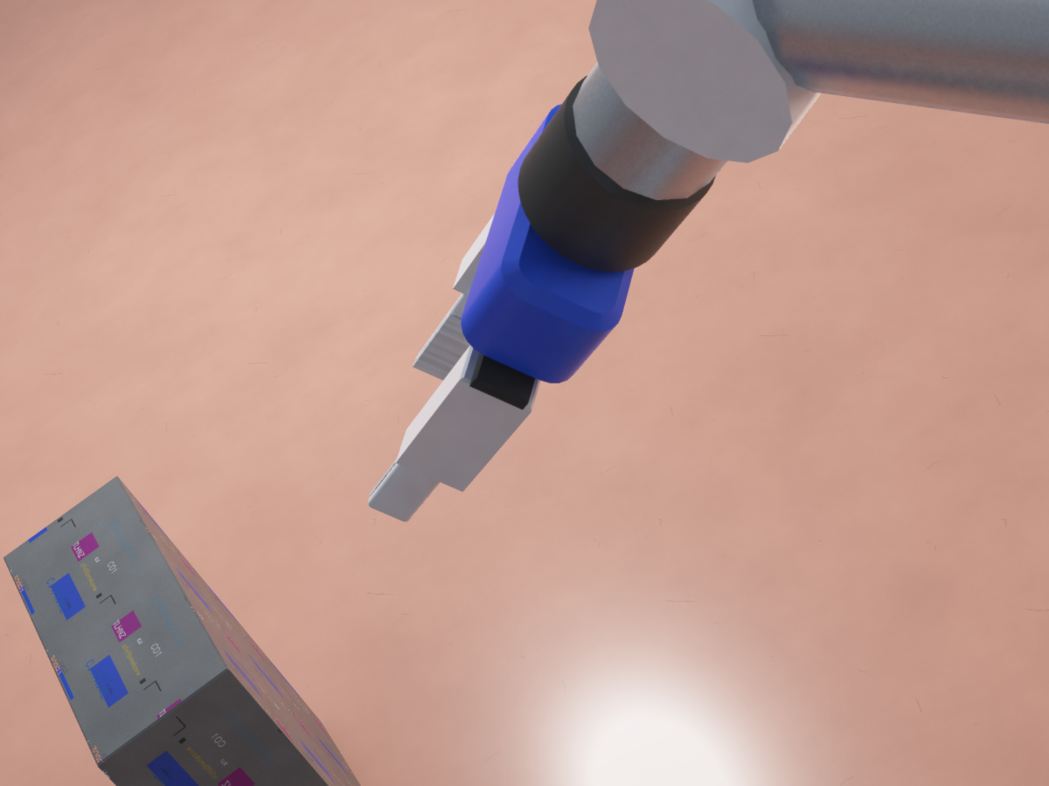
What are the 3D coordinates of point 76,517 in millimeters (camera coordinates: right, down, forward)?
(-204, 57, 896)

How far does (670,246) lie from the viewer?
1.19 m

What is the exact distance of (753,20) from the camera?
1.700ft

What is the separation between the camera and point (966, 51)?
45.3cm

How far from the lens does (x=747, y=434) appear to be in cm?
104.7

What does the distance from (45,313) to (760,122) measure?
3.258ft

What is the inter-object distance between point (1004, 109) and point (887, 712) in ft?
1.56

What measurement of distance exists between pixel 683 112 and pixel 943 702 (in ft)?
1.34

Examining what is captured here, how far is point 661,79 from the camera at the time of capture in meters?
0.55

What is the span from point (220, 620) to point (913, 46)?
51.6 centimetres

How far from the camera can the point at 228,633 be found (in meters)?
0.88

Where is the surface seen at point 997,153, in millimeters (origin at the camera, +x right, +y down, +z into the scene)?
(269, -136, 1120)

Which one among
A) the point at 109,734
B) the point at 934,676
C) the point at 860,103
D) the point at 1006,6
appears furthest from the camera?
the point at 860,103

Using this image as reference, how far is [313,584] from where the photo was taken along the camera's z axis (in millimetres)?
1110

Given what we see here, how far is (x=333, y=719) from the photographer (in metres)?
1.03

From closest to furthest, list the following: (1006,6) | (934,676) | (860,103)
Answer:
1. (1006,6)
2. (934,676)
3. (860,103)

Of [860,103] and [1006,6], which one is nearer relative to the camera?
[1006,6]

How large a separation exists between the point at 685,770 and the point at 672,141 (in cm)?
41.9

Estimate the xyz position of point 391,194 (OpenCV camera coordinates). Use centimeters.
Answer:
(-9.2, -13.7, 135.9)

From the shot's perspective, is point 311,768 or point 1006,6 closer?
point 1006,6

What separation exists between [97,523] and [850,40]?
0.50 m

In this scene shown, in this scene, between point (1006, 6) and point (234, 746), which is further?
point (234, 746)

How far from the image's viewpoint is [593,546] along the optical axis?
1037mm
